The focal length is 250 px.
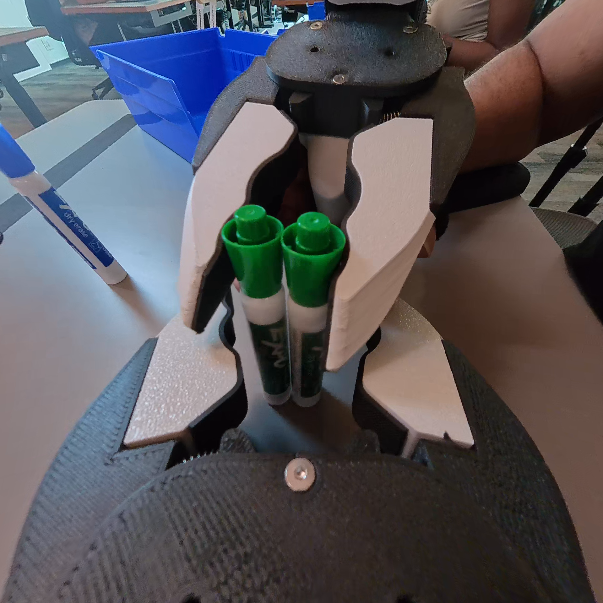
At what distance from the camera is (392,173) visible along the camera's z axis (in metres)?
0.082

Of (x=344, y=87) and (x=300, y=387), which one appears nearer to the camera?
(x=344, y=87)

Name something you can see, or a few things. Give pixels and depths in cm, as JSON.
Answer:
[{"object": "blue marker", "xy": [62, 215], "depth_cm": 17.2}]

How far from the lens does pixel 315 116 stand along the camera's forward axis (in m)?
0.109

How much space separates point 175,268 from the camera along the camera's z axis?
234 millimetres

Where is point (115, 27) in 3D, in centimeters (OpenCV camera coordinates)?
(-173.9, -256.3, 236.4)

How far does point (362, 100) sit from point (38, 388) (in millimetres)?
252

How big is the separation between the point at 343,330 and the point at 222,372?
38 millimetres

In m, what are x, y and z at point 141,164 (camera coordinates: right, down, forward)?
(-0.229, -0.197, 0.363)

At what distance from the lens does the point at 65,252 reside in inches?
9.90

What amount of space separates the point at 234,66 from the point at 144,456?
23.94 inches

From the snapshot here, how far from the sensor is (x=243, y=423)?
152 millimetres

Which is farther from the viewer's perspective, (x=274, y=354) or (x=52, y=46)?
(x=52, y=46)

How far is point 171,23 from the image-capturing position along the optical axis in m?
2.808

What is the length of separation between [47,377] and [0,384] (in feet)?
0.099

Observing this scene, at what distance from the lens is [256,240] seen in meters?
0.074

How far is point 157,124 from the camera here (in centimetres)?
35.6

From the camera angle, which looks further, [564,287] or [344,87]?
[564,287]
